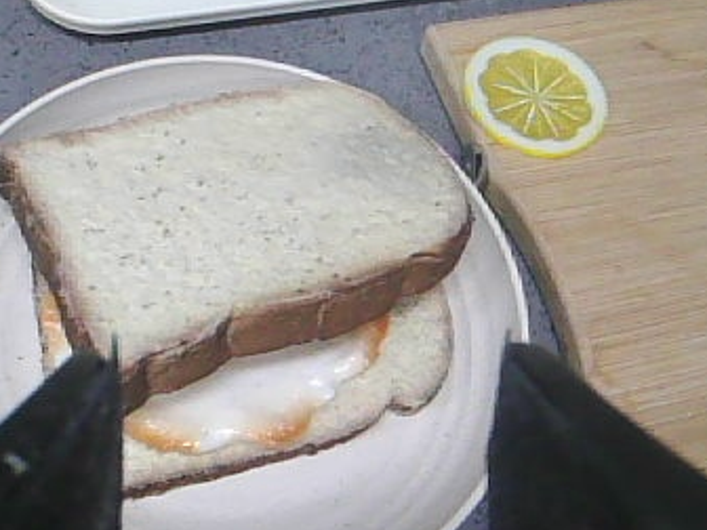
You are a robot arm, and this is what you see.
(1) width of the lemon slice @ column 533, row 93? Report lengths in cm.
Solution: Something like 6 cm.
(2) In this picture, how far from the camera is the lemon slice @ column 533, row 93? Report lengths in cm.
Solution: It's about 41 cm away.
